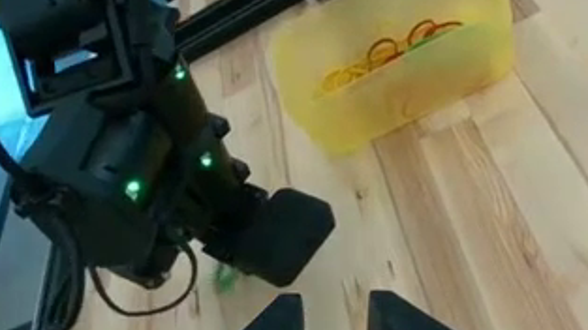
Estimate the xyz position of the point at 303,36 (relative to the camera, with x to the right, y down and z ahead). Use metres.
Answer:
(0.008, -0.116, 0.567)

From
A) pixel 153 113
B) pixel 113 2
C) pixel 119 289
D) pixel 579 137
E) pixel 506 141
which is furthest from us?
pixel 119 289

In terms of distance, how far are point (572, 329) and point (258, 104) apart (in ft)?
1.264

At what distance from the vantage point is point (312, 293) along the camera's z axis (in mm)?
440

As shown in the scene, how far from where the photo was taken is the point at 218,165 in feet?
1.218

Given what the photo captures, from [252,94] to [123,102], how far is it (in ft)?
1.155

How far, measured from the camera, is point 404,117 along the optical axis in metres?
0.502

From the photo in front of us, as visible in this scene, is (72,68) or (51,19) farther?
(72,68)

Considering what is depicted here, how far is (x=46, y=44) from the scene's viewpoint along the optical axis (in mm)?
307

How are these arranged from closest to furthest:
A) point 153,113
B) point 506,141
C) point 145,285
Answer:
point 153,113, point 145,285, point 506,141

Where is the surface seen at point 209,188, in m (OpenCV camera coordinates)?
(-0.052, 0.015, 0.372)

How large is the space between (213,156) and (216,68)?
0.374m

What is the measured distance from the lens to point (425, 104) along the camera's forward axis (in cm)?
49.5

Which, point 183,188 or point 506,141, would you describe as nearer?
point 183,188

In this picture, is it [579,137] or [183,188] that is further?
[579,137]

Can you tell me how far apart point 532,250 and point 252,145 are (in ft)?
0.961

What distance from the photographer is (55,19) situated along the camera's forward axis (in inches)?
11.67

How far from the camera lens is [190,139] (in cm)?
34.0

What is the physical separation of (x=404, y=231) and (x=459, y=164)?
0.219ft

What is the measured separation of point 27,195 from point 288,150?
0.979ft

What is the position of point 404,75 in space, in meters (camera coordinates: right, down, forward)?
(0.084, -0.067, 0.471)

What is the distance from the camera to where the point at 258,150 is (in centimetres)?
58.1

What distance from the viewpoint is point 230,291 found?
0.481 metres
